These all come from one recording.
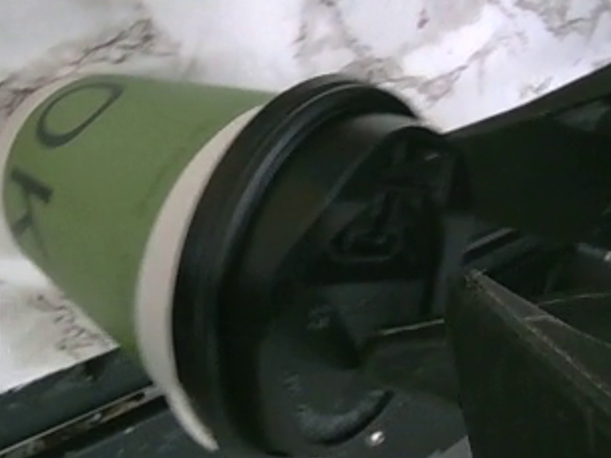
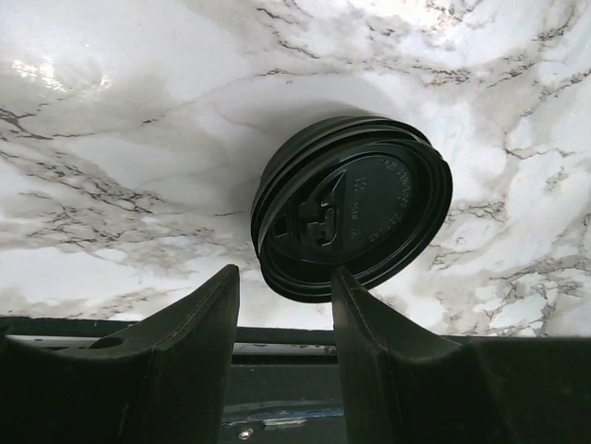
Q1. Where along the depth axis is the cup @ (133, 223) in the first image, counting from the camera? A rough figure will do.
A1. approx. 0.17 m

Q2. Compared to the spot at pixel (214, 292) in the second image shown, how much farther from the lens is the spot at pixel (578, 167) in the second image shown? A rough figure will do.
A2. approx. 0.12 m

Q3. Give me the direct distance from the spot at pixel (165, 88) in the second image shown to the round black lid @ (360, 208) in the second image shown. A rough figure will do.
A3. approx. 0.10 m

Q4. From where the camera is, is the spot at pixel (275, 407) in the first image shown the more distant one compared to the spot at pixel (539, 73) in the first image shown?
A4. no

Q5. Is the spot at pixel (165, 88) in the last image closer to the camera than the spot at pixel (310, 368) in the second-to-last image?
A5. yes

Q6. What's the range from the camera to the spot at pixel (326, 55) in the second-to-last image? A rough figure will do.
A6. approx. 0.32 m

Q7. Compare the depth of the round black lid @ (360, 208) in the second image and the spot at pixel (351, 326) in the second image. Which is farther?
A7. the round black lid @ (360, 208) in the second image

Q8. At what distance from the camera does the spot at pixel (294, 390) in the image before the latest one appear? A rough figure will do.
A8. approx. 0.17 m

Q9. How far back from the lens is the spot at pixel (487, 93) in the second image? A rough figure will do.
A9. approx. 0.18 m

